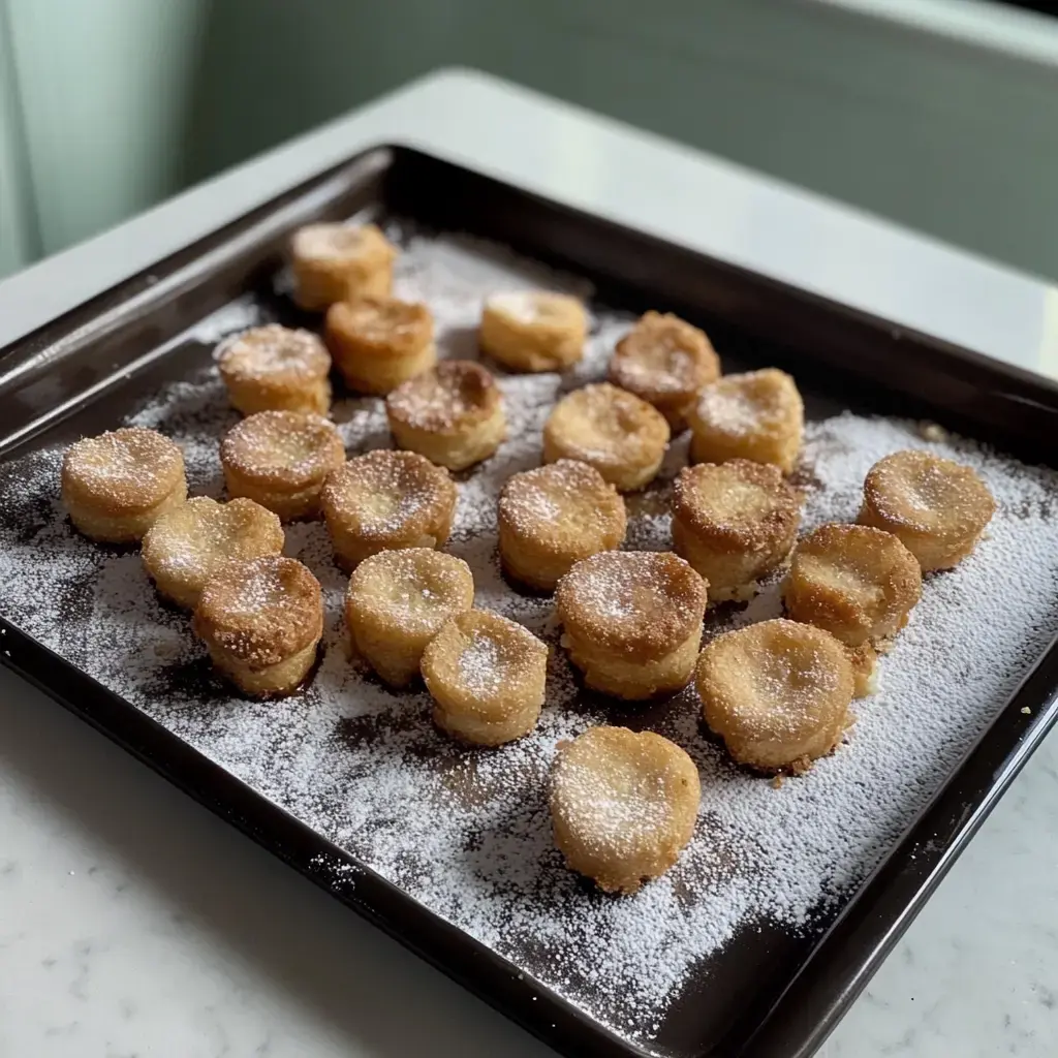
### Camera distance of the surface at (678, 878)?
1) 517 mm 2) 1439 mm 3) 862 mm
1) 517 mm

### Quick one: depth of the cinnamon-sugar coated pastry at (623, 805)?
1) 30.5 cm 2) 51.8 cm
2) 51.8 cm

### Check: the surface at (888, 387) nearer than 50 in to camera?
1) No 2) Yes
2) Yes

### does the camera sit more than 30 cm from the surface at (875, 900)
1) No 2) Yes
2) Yes

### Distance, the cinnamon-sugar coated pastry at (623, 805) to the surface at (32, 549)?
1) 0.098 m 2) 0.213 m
2) 0.213 m

